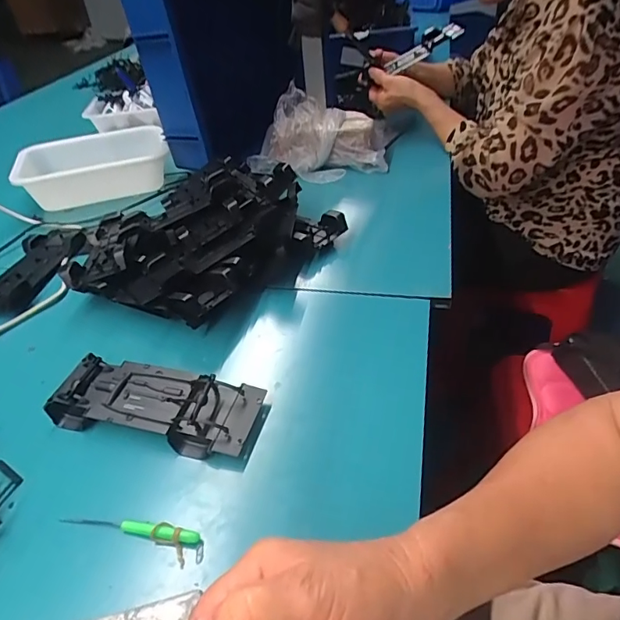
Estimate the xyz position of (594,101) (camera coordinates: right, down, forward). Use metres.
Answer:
(0.459, -0.335, 0.773)

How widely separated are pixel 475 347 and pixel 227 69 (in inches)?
32.31

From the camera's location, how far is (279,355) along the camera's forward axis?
1.619 feet

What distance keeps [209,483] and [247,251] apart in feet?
0.864

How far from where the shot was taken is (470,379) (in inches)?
32.65

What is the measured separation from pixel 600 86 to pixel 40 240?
887 mm

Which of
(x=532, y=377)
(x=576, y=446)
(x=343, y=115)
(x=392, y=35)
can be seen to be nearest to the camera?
(x=576, y=446)

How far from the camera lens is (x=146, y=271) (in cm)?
55.7

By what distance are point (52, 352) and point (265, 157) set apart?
48.4cm

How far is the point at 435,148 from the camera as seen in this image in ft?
3.008

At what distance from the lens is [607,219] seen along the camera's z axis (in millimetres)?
895

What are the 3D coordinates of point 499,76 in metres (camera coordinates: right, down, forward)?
(0.388, -0.478, 0.984)

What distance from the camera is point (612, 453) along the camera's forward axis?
0.323 m

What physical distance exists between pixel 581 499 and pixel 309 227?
462 millimetres

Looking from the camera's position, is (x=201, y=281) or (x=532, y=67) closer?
(x=201, y=281)

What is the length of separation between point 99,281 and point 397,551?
435 millimetres

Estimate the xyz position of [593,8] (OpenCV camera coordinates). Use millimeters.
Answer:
(442, -471, 749)

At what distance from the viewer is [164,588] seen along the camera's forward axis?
33.5cm

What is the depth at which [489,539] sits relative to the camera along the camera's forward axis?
0.264 meters

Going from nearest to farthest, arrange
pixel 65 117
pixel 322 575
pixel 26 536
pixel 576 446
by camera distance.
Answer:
pixel 322 575 < pixel 576 446 < pixel 26 536 < pixel 65 117

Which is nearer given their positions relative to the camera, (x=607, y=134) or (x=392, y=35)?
(x=607, y=134)

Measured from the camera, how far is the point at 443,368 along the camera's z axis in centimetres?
120.6
